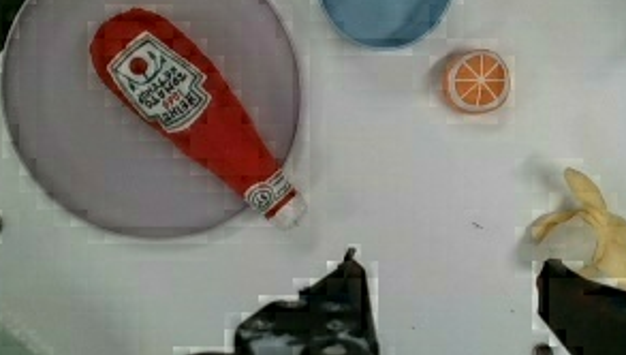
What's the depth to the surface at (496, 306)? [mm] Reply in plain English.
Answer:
Maybe 559 millimeters.
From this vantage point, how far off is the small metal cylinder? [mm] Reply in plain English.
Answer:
This image doesn't seem to have a small metal cylinder in it.
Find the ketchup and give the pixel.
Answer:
(195, 118)
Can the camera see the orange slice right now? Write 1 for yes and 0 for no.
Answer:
1
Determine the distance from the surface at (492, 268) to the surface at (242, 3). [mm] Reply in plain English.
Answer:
Looks like 306 millimeters.
